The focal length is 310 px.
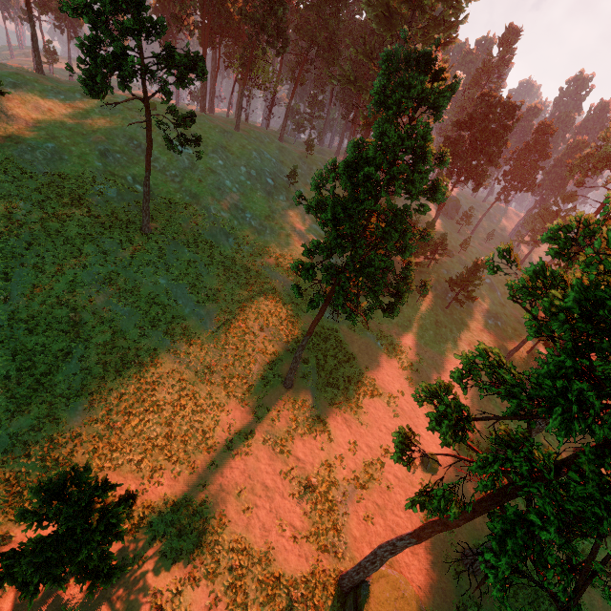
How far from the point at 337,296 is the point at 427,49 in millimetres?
11854

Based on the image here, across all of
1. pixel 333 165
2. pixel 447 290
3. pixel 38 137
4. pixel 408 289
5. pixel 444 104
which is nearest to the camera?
pixel 444 104

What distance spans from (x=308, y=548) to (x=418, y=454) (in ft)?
40.9

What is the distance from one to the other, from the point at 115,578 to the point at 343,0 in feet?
244

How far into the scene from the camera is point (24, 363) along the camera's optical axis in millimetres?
20125

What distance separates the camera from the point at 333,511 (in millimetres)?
21094

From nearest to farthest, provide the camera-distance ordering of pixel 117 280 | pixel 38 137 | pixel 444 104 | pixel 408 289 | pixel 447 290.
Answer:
pixel 444 104 < pixel 408 289 < pixel 117 280 < pixel 38 137 < pixel 447 290

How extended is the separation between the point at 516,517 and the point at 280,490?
1690 centimetres

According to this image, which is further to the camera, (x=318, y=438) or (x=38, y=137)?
(x=38, y=137)

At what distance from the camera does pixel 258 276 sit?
35156mm

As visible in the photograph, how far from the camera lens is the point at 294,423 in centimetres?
2475

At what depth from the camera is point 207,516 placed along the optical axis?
1898 cm

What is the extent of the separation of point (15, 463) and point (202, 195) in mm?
30665

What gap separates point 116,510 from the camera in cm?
1231

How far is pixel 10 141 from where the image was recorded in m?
28.9

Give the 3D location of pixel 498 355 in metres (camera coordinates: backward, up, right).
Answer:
(-5.73, -0.94, 3.63)

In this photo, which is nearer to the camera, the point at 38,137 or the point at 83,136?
the point at 38,137

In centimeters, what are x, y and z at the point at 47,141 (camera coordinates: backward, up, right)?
(-3102, 1662, -2622)

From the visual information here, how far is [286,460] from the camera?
74.7ft

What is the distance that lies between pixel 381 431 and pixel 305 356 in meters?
9.72

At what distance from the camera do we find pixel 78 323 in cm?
2319

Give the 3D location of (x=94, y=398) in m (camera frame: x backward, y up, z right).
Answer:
(-20.88, -6.36, -14.45)

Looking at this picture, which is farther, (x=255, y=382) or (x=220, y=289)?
(x=220, y=289)
